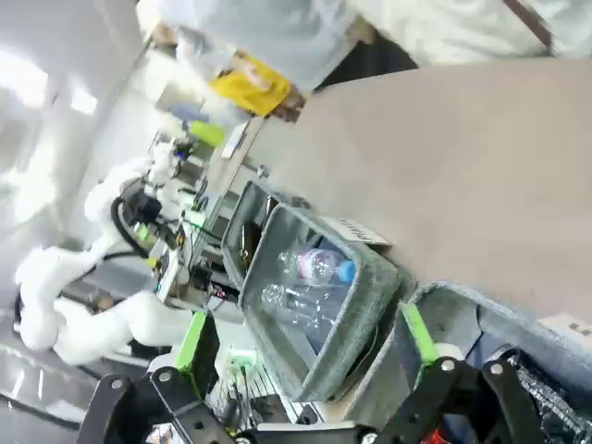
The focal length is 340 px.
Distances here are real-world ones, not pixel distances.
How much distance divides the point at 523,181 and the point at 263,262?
0.459 metres

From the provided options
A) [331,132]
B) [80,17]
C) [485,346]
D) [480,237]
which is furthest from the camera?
[80,17]

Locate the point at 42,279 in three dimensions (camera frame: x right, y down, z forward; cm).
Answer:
(-64.0, 12.8, 66.6)

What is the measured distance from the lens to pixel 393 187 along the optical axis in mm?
517

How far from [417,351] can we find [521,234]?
27.3 cm

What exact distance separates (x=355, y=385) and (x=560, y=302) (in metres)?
0.282

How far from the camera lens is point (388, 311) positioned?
0.396 metres

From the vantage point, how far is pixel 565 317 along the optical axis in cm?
22.3

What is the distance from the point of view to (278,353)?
50.4 centimetres

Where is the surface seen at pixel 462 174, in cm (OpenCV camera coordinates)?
(21.8, -7.2, 40.2)

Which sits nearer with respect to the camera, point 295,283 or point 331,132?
point 295,283

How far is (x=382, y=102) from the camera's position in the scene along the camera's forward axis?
646mm

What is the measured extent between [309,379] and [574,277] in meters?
0.313

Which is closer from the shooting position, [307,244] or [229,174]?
[307,244]

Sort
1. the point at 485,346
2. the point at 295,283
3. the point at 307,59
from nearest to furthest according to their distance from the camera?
the point at 485,346 → the point at 295,283 → the point at 307,59

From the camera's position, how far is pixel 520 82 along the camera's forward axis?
13.94 inches

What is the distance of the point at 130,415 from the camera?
0.278 feet

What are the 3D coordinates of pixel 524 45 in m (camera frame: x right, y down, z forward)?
(0.334, -0.269, 0.359)

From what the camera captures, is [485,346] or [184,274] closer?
[485,346]

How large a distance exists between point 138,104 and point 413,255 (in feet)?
14.482

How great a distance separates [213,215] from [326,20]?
5.589ft

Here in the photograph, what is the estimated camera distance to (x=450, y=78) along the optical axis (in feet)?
1.600

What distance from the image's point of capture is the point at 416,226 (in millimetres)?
443
